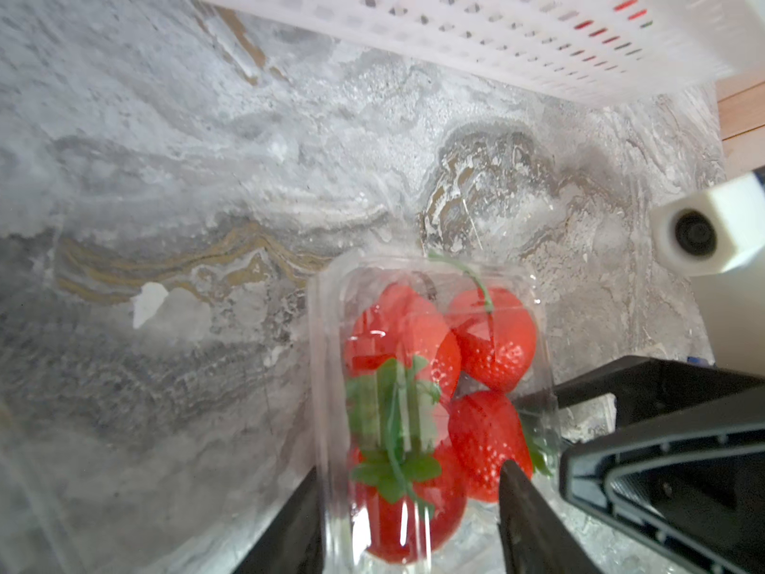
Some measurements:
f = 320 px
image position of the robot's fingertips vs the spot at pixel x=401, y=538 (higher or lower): higher
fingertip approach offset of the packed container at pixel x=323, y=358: 3.3 cm
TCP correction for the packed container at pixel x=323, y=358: 3.3 cm to the left, then 1.5 cm up
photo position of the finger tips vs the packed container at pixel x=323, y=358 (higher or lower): lower
